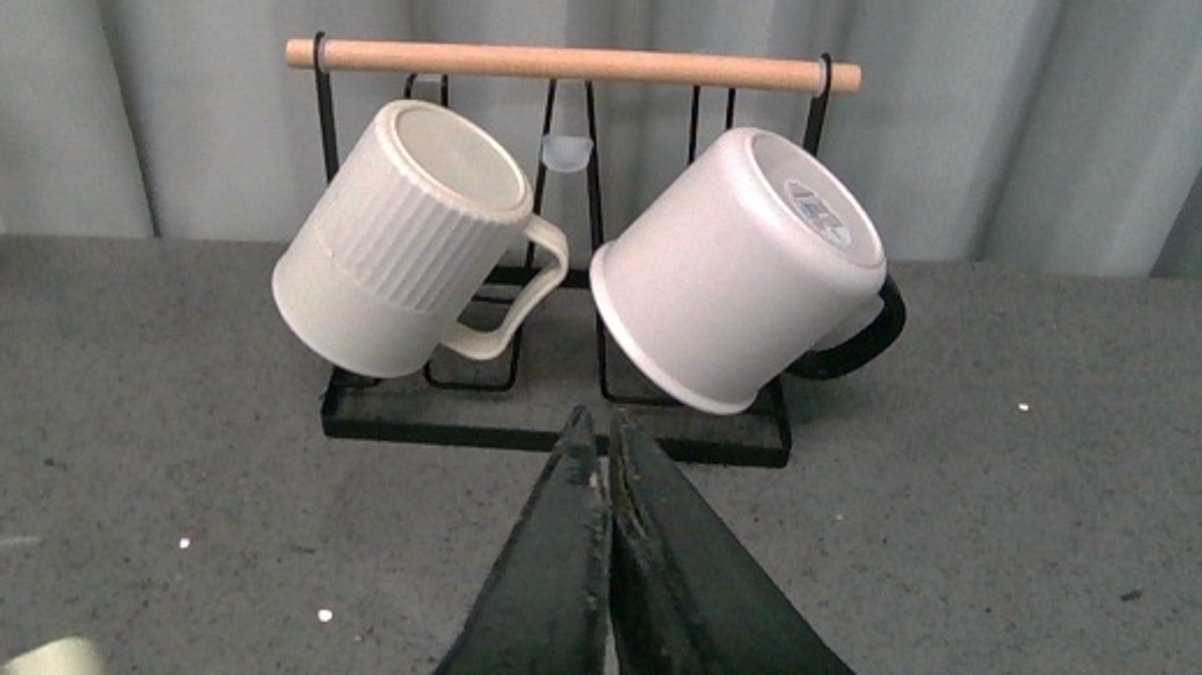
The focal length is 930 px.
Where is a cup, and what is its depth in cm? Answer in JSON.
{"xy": [428, 200], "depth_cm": 35.4}
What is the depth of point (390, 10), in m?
0.518
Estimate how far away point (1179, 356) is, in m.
0.509
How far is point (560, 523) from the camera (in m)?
0.078
